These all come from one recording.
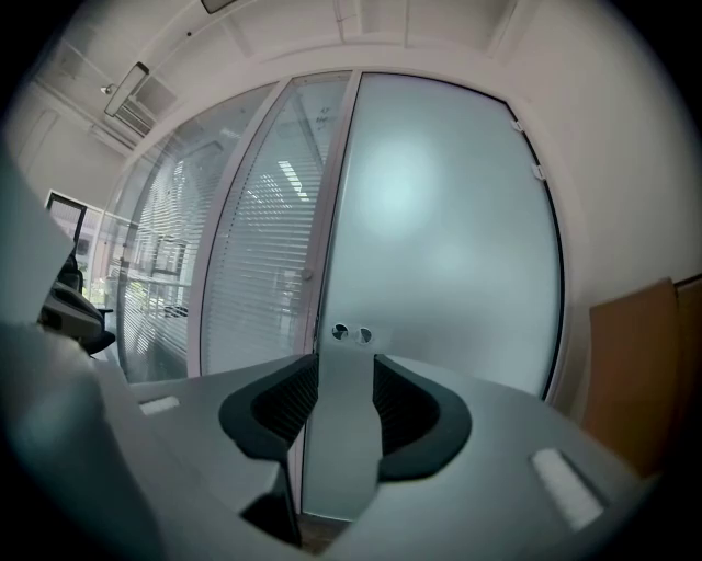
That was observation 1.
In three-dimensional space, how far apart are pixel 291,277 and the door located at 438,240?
426mm
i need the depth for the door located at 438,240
425mm
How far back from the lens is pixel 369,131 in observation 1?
499mm
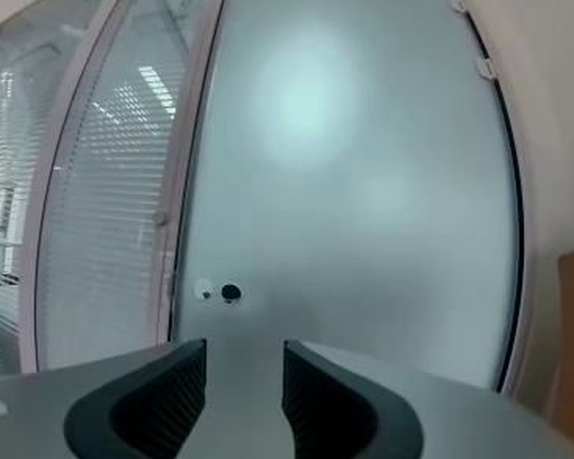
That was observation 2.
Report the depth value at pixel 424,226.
497mm
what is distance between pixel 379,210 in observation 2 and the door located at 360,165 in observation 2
105mm
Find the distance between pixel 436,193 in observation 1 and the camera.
443mm
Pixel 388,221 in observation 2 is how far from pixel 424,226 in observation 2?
88mm
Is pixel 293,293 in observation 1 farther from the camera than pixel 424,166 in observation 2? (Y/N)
N
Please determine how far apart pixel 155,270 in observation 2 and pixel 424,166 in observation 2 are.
636mm
